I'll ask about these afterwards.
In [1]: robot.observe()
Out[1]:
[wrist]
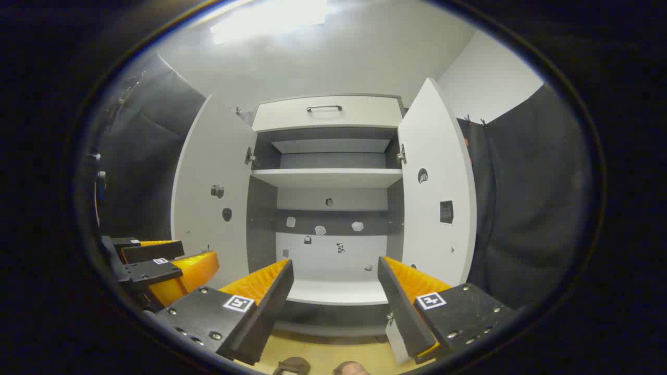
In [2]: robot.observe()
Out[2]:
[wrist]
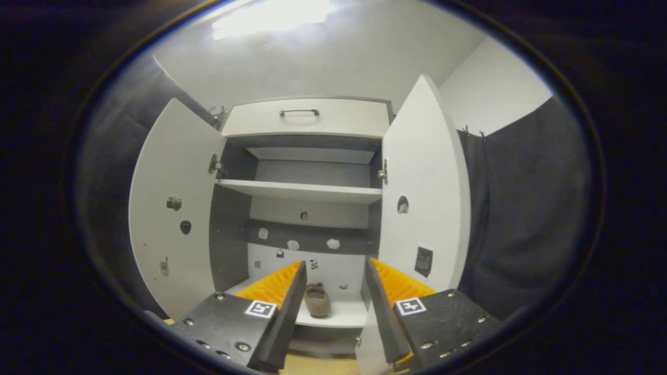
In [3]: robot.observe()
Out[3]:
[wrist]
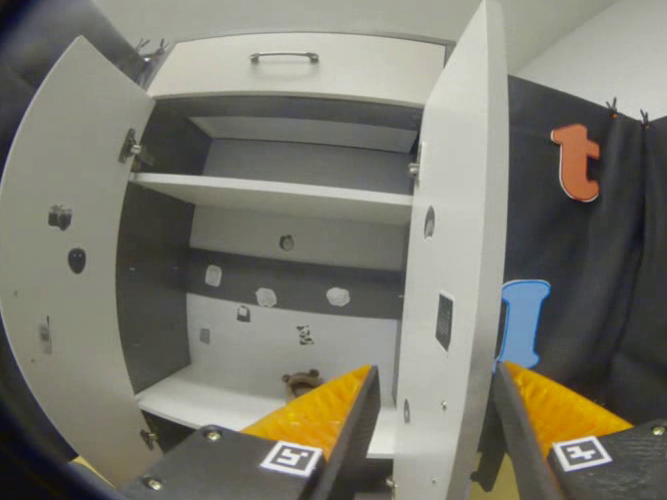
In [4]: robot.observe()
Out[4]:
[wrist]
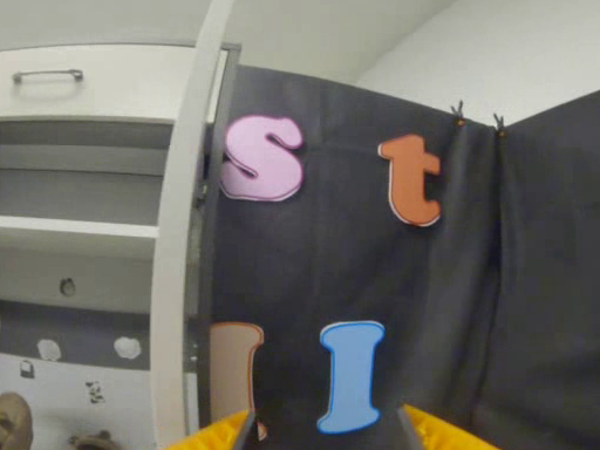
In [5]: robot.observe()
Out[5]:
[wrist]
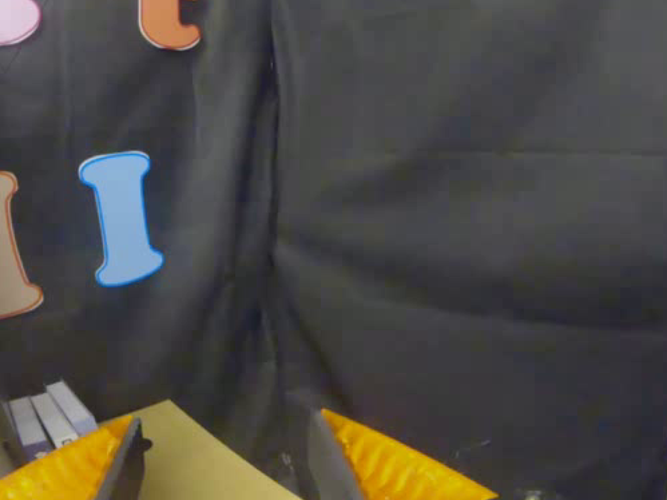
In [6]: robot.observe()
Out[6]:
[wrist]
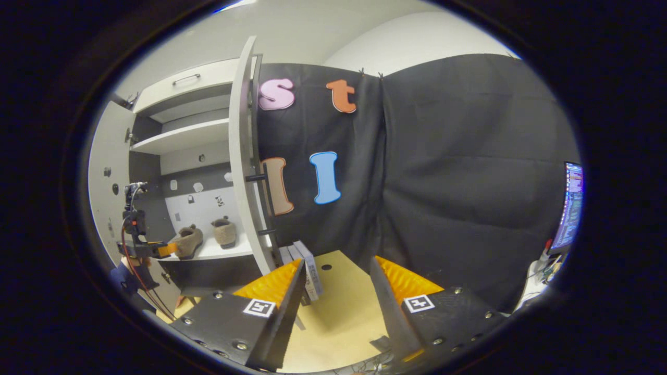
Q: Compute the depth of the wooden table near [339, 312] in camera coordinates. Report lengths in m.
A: 0.584 metres
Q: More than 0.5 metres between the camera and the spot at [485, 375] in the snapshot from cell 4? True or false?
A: True
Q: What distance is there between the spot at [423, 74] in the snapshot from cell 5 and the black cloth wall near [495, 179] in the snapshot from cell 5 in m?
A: 0.265 metres
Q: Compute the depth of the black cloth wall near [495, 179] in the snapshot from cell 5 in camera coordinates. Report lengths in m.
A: 0.722 metres
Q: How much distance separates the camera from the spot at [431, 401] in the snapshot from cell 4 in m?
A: 0.818 metres
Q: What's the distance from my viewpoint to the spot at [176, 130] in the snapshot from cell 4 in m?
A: 0.196 metres
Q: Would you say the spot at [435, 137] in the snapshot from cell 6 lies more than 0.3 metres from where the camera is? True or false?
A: True
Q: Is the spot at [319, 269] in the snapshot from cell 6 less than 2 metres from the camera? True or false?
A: True
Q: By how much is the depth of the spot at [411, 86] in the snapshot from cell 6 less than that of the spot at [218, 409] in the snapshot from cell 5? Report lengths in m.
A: 0.439 metres
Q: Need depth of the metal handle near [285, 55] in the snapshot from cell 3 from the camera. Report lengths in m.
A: 0.434 metres
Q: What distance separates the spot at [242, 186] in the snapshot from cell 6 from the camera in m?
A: 0.212 metres
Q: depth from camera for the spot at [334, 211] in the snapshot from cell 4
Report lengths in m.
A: 0.891 metres
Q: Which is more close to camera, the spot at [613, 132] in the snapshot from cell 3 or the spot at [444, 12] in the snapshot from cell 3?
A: The spot at [613, 132] in the snapshot from cell 3
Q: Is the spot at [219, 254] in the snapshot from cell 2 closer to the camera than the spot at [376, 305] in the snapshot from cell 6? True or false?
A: True
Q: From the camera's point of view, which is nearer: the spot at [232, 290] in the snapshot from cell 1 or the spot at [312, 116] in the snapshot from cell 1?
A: The spot at [232, 290] in the snapshot from cell 1
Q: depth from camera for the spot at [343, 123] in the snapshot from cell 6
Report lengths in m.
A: 0.913 metres
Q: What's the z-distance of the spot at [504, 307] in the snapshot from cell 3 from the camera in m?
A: 0.756 metres
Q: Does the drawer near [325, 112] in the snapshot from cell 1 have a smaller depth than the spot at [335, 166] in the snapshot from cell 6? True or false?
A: True
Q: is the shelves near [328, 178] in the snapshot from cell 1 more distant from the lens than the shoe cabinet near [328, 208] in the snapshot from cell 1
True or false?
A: False
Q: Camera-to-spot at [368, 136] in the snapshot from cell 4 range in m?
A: 0.973 metres
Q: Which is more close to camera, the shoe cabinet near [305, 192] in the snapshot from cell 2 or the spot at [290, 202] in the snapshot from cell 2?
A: The shoe cabinet near [305, 192] in the snapshot from cell 2
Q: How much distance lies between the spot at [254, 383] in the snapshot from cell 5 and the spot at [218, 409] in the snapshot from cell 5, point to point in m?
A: 0.146 metres
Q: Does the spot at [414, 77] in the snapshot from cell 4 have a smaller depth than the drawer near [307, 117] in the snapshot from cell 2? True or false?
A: False
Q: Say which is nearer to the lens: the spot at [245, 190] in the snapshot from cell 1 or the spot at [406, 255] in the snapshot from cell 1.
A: The spot at [406, 255] in the snapshot from cell 1
